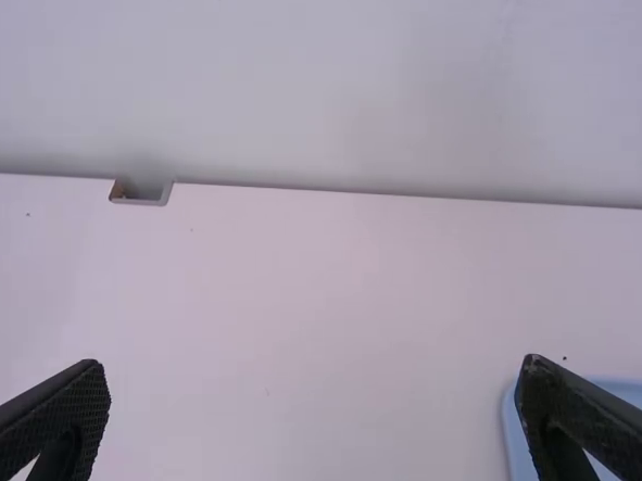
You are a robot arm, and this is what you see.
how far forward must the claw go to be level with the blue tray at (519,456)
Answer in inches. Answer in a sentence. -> For the fingertips to be even with the blue tray at (519,456), the arm must advance 5.4 in.
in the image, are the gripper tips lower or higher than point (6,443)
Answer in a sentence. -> The gripper tips are higher in the image.
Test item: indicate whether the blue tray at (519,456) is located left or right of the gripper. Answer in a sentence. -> Compared with the jaws, the blue tray at (519,456) is off to the right.
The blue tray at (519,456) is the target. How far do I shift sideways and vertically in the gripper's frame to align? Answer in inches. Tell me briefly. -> It's 6.2 in to the right and 8.6 in down.
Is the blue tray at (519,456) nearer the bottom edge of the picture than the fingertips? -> Yes.
